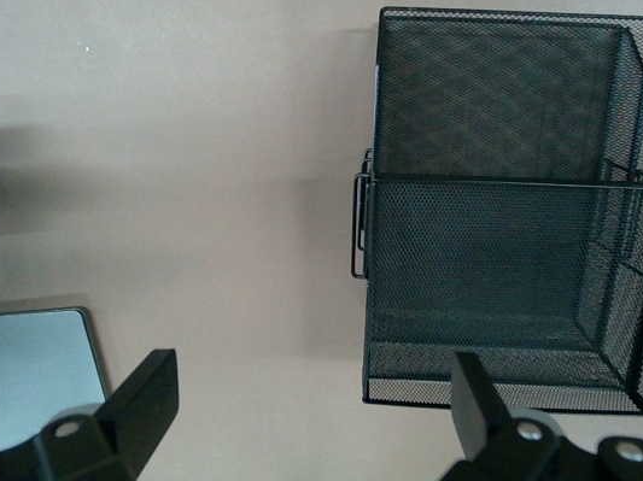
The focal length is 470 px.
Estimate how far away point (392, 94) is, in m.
0.485
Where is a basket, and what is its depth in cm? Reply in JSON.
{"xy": [522, 216], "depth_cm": 50.6}
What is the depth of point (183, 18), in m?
0.477
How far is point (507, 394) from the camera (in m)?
0.416
